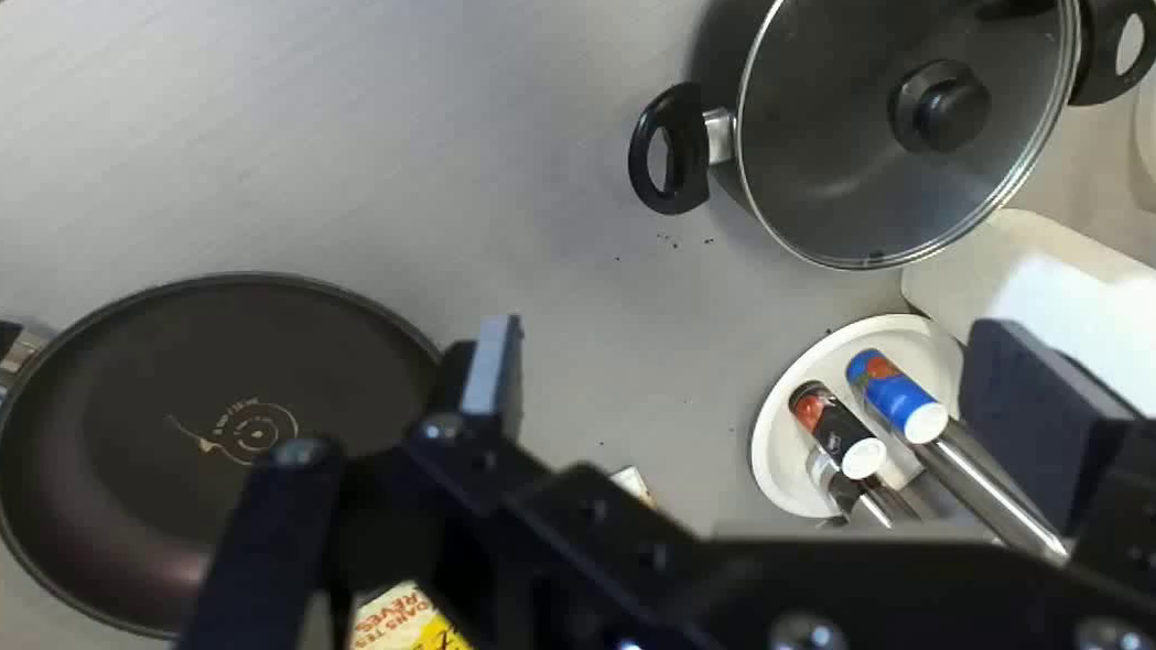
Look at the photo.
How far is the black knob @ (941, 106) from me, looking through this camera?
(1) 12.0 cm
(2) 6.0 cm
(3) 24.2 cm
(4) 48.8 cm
4
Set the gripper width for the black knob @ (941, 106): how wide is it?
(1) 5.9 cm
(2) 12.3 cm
1
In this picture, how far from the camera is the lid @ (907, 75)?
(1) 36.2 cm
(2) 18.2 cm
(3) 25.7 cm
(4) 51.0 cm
4
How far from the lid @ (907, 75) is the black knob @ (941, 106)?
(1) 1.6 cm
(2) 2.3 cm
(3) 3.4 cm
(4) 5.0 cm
3
